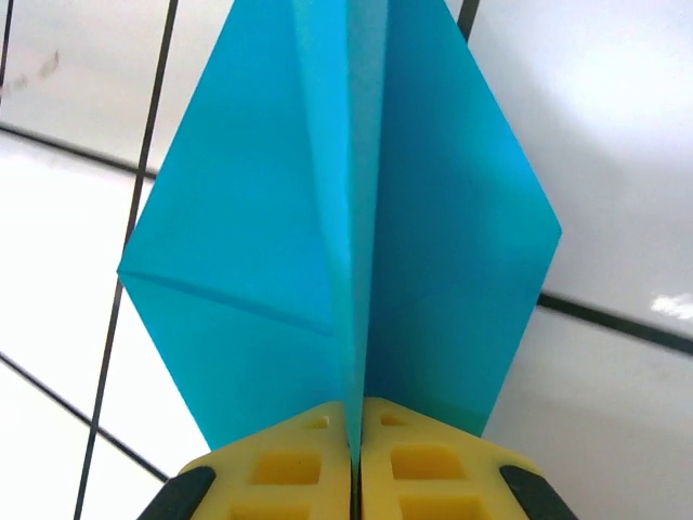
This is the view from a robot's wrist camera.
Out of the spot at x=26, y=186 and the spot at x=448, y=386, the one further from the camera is the spot at x=26, y=186.
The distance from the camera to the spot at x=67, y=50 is 17cm.
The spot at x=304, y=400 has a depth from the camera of 10cm.
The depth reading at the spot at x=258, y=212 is 9cm.
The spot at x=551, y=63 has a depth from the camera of 9cm.
